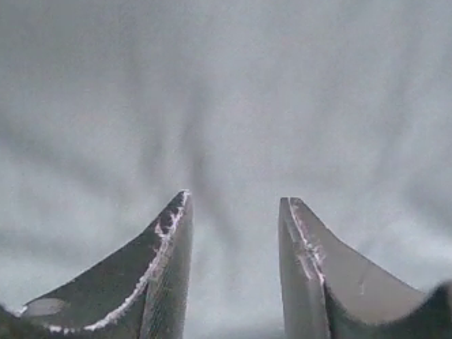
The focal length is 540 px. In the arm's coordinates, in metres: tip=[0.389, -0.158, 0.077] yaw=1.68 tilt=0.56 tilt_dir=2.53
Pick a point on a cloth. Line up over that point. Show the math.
Cloth: pixel (405, 19)
Spot straight below the gripper: (176, 118)
Error right in the picture ≈ 0.098 m
Error up in the picture ≈ 0.028 m
Picture right, in the arm's axes = (cos(yaw), sin(yaw)) = (cos(1.68), sin(1.68)) = (-0.109, 0.994)
Picture up, in the arm's axes = (-sin(yaw), cos(yaw)) = (-0.994, -0.109)
Move = error right × picture right + error up × picture up = 0.098 × (-0.109, 0.994) + 0.028 × (-0.994, -0.109) = (-0.039, 0.094) m
New position = tip + move = (0.389, -0.158) + (-0.039, 0.094) = (0.350, -0.064) m
Distance to move = √((-0.039)² + 0.094²) = 0.102 m
Already lined up (within 0.02 m)? 0.102 ≥ 0.02, so no
